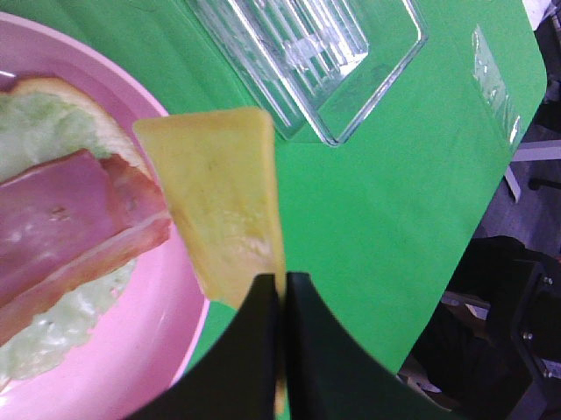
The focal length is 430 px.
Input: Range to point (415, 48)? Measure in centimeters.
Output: roughly 31.3 centimeters
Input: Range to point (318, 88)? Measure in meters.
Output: roughly 0.318 meters
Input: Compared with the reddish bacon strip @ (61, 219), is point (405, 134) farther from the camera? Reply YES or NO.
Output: YES
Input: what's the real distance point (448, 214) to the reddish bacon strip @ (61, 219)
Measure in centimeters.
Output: roughly 35.0 centimeters
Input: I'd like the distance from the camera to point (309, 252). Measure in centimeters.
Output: roughly 31.4 centimeters
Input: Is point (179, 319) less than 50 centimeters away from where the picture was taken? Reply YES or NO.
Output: YES
